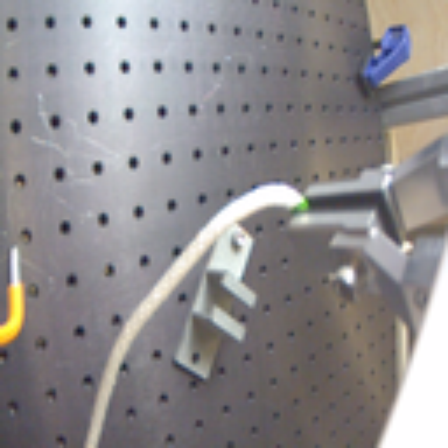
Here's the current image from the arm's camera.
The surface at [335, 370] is 0 cm above the table.
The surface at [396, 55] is 3 cm above the table.
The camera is 22 cm above the table.
